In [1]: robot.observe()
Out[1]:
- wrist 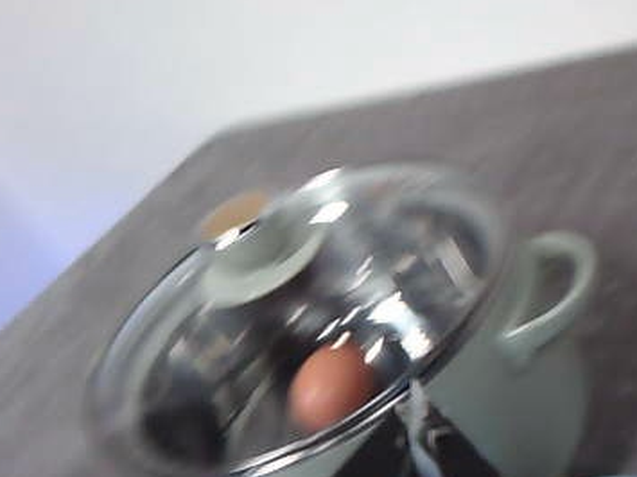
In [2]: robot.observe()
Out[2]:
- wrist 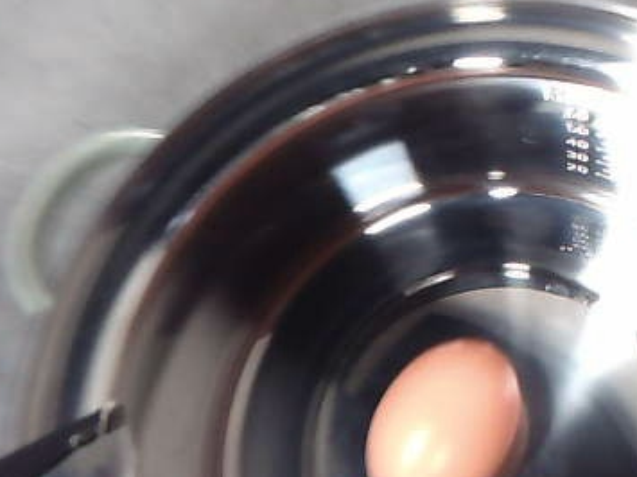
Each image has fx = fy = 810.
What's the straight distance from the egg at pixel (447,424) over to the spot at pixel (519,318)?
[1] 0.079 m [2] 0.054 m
1
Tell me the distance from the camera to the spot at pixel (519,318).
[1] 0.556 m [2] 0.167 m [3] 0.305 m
3
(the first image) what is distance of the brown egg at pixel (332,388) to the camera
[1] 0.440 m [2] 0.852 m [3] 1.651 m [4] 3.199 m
1
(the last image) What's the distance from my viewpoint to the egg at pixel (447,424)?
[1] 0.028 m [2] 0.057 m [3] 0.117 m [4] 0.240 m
4
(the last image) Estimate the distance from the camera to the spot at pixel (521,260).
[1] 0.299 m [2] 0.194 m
1
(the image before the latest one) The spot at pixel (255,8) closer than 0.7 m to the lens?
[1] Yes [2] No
2
